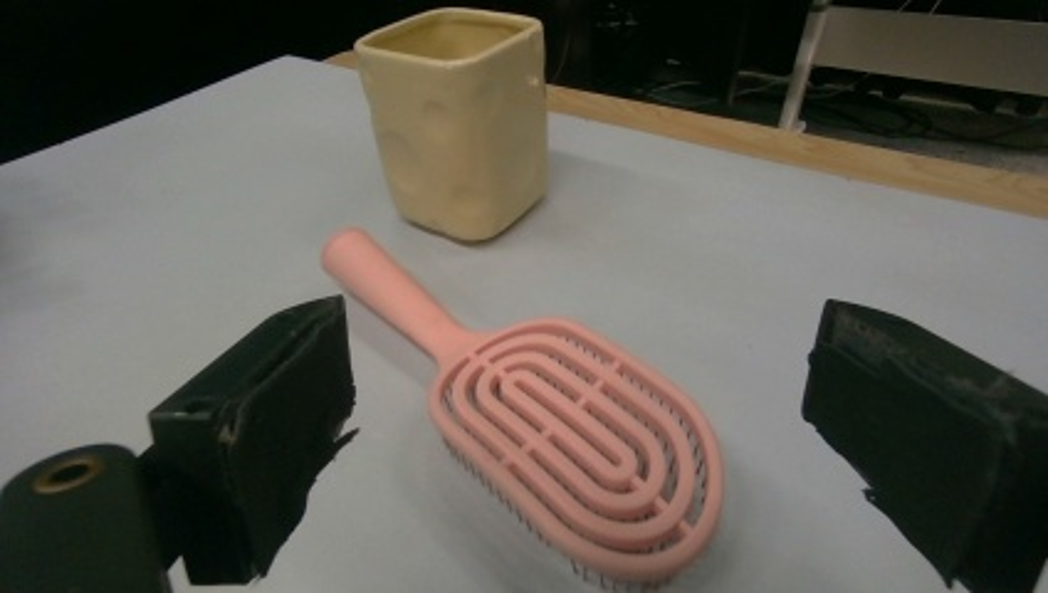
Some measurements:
Would the brush handle go between two walls 0.049 m apart?
Answer:
yep
Can you tell how far the pink hairbrush is from the camera in m?
Answer:
0.194
